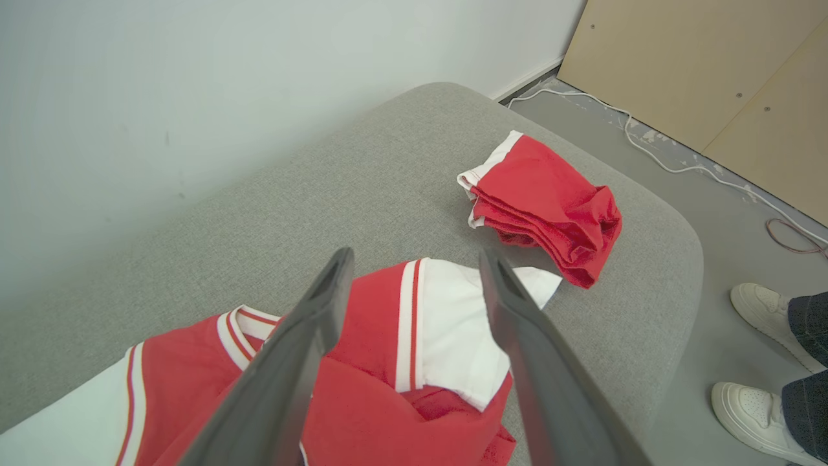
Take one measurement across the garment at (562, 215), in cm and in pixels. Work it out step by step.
Real size: about 15.5 cm
Opposite edges: (475, 167), (613, 244)
Apparent size = sqrt((613 - 475)^2 + (244 - 167)^2) = 158 px
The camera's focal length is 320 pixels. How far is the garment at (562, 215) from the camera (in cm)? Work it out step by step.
Depth = focal length * real size / apparent size = 320 * 15.5 / 158 = 31.4 cm
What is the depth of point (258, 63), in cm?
42.1
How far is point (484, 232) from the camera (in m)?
0.336
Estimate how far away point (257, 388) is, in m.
0.060
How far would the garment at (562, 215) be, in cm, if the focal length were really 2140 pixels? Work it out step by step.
Depth = focal length * real size / apparent size = 2140 * 15.5 / 158 = 209.9 cm
